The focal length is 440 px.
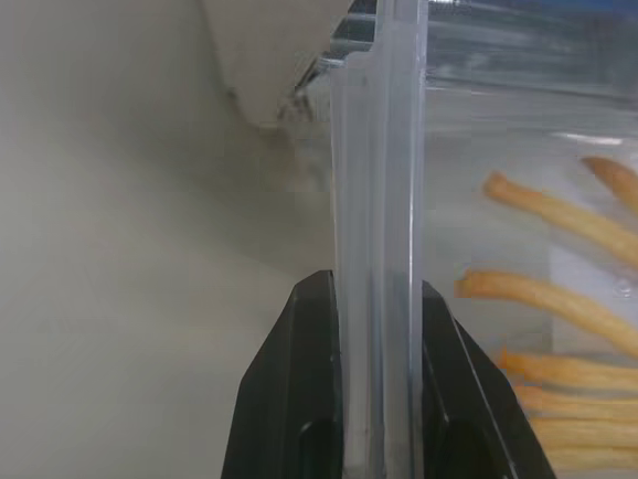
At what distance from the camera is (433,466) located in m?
0.060

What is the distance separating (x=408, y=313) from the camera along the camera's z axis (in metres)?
0.072

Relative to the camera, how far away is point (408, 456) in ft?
0.211

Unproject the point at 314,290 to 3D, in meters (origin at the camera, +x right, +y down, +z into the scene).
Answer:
(-0.001, 0.009, 0.079)

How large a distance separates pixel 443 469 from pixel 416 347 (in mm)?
18

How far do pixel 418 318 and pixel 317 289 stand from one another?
0.063ft

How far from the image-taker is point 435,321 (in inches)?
2.82

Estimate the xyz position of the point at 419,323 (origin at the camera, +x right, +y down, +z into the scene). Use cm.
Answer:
(1.6, 1.4, 6.9)

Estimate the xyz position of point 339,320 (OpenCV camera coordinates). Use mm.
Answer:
(4, 14, 76)

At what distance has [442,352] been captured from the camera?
6.6 centimetres

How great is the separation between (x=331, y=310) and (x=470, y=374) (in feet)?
0.079

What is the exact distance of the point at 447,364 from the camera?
65 mm

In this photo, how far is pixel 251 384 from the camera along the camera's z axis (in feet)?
0.213

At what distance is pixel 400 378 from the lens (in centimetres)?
6.8

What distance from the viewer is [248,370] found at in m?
0.068
